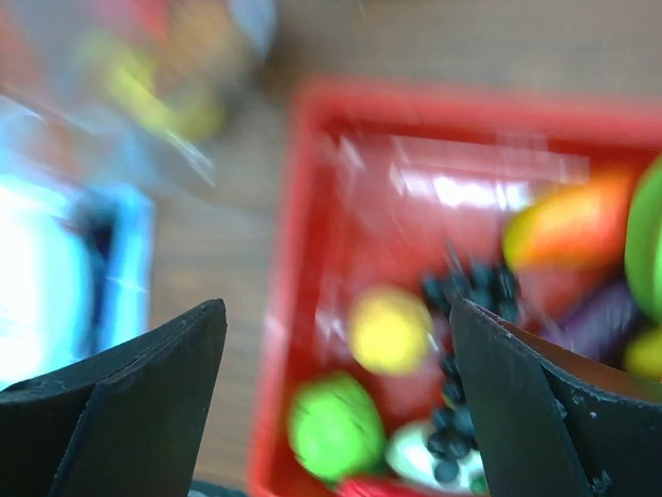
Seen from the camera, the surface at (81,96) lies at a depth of 399 millimeters.
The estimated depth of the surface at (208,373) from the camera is 130 millimeters.
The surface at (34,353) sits 416 millimeters from the camera.
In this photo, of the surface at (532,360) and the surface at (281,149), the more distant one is the surface at (281,149).
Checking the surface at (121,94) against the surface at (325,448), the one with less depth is the surface at (325,448).
